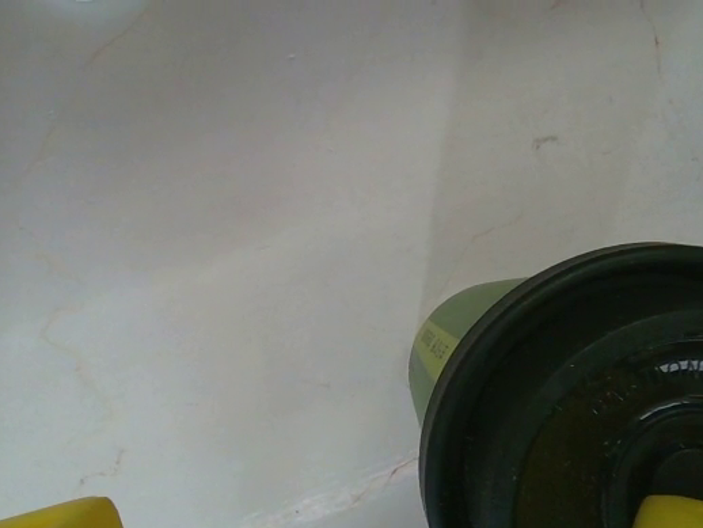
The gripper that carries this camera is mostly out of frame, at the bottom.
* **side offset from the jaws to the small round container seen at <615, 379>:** right 4 centimeters
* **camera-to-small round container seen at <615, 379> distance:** 9 centimeters
